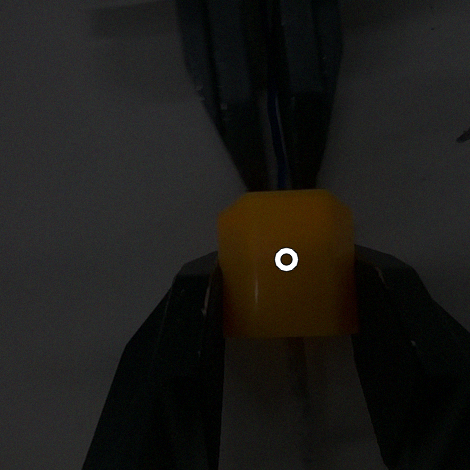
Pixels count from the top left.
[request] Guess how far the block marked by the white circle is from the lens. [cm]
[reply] 7.8 cm
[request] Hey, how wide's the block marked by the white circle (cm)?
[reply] 2.9 cm
